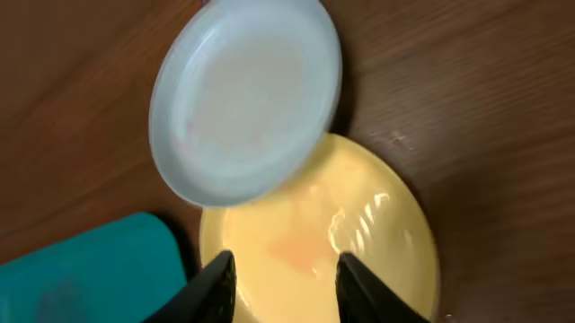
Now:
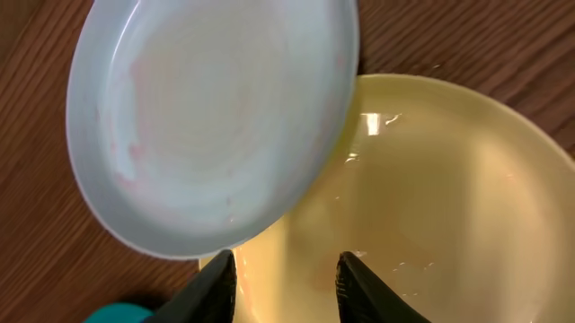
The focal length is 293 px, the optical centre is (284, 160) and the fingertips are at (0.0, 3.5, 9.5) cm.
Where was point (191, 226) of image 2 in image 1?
[207, 185]
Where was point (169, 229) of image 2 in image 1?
[193, 182]
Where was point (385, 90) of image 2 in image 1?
[348, 148]
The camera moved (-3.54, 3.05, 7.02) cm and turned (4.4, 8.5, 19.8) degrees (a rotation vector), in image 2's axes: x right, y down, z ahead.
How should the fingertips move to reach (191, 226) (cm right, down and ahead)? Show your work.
In image 1: (207, 185)
Lens distortion: small
Corrected for the turn = (207, 185) rotated by (-4.4, -8.5, -19.8) degrees = (176, 243)
Shift in y = 243 - 226 = 17 px
Pixels from centre = 243 - 160 = 83 px
Depth = (focal length · move down - pixels from centre · move ahead) / shift = (293 · 3.05 - 83 · 7.02) / 17 = (893.65 - 582.66) / 17 = 310.99 / 17 = 18.3 cm
Right of the camera = (x - centre x) · depth / focal length = (191 - 284) · 18.3 / 293 = -5.8 cm
Down from the camera = (y - centre y) · depth / focal length = (226 - 160) · 18.3 / 293 = 4.1 cm
From the fingertips = (right, down, depth) - fingertips = (-5.8, 4.1, 18.3) - (0.0, 3.5, 9.5) = (-5.8, 0.6, 8.8) cm
Would the fingertips close on that exact spot? no
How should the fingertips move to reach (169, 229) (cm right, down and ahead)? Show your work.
In image 1: (193, 182)
Lens distortion: small
Corrected for the turn = (193, 182) rotated by (-4.4, -8.5, -19.8) degrees = (160, 246)
Shift in y = 246 - 229 = 17 px
Pixels from centre = 246 - 160 = 86 px
Depth = (focal length · move down - pixels from centre · move ahead) / shift = (293 · 3.05 - 86 · 7.02) / 17 = (893.65 - 603.72) / 17 = 289.93 / 17 = 17.1 cm
Right of the camera = (x - centre x) · depth / focal length = (169 - 284) · 17.1 / 293 = -6.7 cm
Down from the camera = (y - centre y) · depth / focal length = (229 - 160) · 17.1 / 293 = 4.0 cm
From the fingertips = (right, down, depth) - fingertips = (-6.7, 4.0, 17.1) - (0.0, 3.5, 9.5) = (-6.7, 0.5, 7.6) cm
Would the fingertips close on that exact spot? no
